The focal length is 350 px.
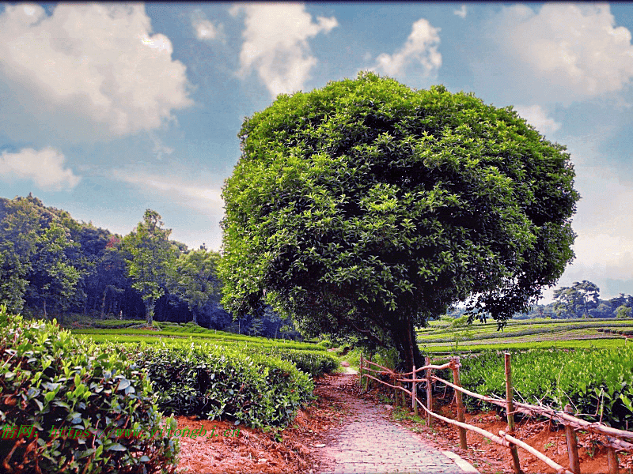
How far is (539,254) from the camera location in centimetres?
861

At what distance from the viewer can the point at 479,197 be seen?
701 centimetres

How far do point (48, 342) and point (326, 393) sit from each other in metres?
10.7

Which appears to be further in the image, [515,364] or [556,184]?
[556,184]

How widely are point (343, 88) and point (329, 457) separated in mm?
7525

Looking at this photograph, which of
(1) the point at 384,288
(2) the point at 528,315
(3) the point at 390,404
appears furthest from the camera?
(2) the point at 528,315

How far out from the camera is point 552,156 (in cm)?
927

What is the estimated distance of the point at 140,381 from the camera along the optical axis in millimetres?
3105

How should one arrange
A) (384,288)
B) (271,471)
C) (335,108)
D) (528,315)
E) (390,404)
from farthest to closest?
(528,315) > (390,404) > (335,108) > (384,288) > (271,471)

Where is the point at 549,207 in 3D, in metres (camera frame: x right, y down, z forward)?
(6.00, -0.77, 9.41)

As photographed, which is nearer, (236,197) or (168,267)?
(236,197)

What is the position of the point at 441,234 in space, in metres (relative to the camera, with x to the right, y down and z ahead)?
(2.42, -0.05, 6.97)

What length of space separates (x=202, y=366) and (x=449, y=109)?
23.7ft

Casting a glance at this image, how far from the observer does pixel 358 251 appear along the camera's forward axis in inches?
262

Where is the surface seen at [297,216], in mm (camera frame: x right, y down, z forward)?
(-366, -373, 6533)

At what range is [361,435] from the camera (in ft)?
20.5

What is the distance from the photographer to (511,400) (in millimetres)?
4291

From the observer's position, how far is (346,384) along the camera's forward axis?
15182 millimetres

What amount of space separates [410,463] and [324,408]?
506cm

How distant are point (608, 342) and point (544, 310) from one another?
14.1 feet

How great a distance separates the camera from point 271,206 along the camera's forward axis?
7241mm

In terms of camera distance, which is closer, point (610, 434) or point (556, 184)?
point (610, 434)

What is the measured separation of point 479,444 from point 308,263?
13.6 feet
